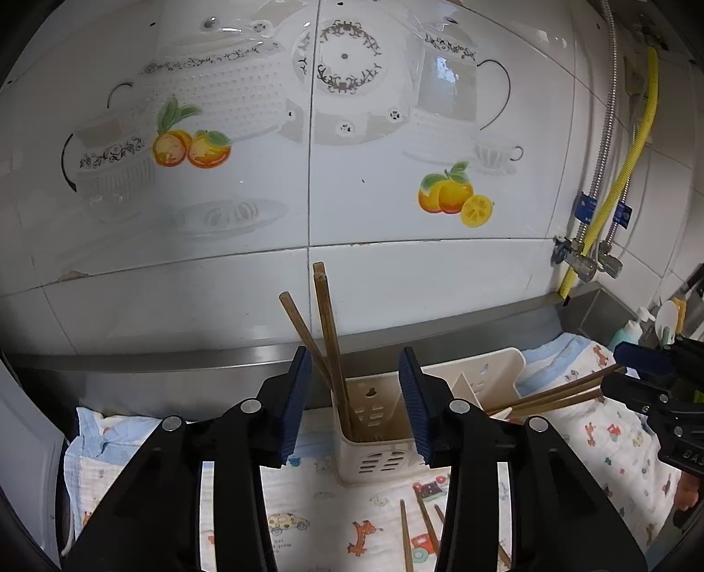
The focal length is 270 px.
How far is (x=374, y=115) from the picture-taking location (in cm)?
18.6

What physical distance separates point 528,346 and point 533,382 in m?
0.08

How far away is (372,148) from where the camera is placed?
20.2 cm

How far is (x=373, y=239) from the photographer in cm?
25.0

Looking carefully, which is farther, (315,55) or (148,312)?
(148,312)

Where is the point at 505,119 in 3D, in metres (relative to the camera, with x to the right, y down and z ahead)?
(0.158, -0.171, 0.210)

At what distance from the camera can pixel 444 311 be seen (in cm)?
33.3

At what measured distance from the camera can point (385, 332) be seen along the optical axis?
1.024 feet

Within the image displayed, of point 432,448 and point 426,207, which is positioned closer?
point 432,448

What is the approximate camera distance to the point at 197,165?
16.9 cm

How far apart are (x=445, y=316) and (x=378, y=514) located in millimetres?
259

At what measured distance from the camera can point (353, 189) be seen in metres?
0.22

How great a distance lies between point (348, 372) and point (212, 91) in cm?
30.1

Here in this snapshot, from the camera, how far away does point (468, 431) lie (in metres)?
0.07

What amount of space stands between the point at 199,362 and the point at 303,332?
0.16m

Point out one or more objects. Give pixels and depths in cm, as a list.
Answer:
- cloth (321,508): 22.2 cm
- caddy (494,366): 25.5 cm

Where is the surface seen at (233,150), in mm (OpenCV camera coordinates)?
(-89, -101, 172)

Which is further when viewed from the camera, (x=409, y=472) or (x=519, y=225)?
(x=519, y=225)
